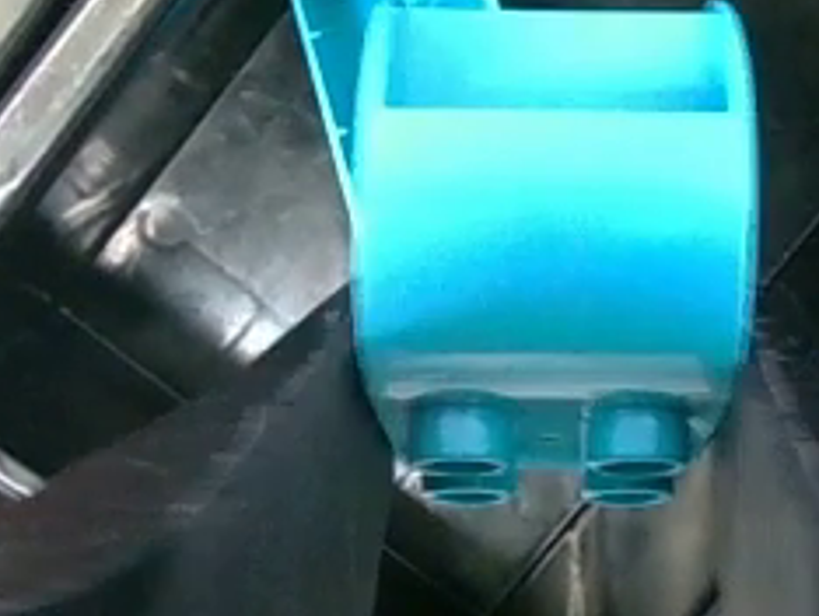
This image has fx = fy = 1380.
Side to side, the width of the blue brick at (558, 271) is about 4 cm.
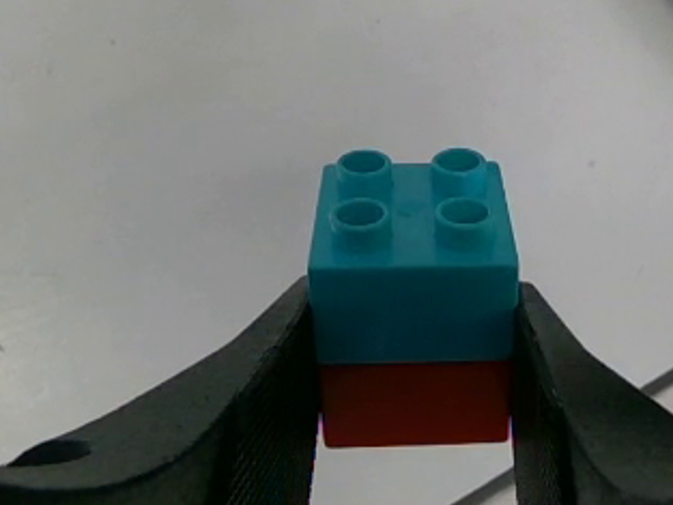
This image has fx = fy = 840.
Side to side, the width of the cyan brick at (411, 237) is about 3 cm.
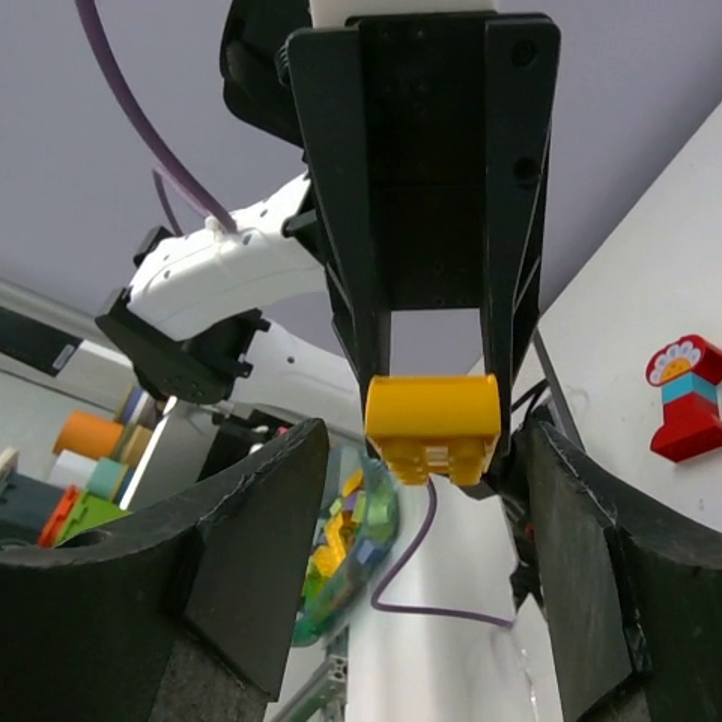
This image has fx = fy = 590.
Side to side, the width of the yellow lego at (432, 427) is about 3 cm.
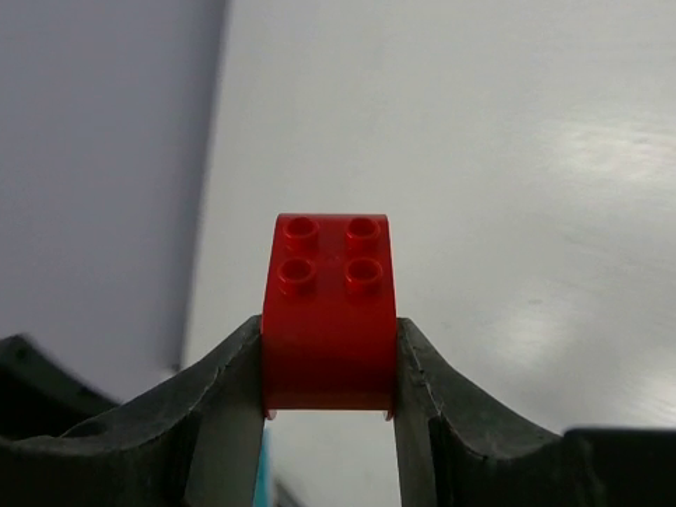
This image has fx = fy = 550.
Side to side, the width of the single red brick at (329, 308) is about 3 cm.
